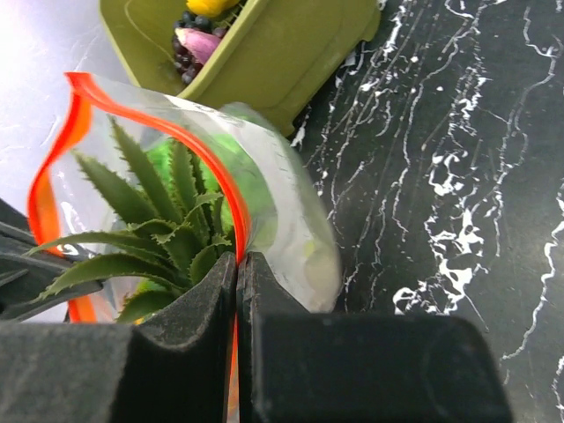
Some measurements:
1. Let me check the distance from the point at (x=538, y=152) to the point at (x=70, y=60).
A: 0.686 meters
B: 0.137 meters
C: 0.234 meters
D: 0.400 meters
A
2. Let me check the distance from the point at (x=319, y=179) to the point at (x=476, y=82).
A: 0.371 meters
B: 0.182 meters
B
3. Let me check the distance from the point at (x=389, y=199) to the point at (x=307, y=69).
A: 0.062 meters
B: 0.166 meters
C: 0.038 meters
D: 0.101 meters
B
4. How much further from the lens than the point at (x=476, y=82) is the point at (x=319, y=179)?
A: 0.183 meters
B: 0.083 meters
C: 0.123 meters
B
5. Say the depth of the point at (x=307, y=69).
A: 1.513 meters
B: 0.796 meters
C: 0.419 meters
C
6. If I'm looking through this camera, how far away is the point at (x=389, y=199)?
A: 0.394 meters
B: 0.187 meters
A
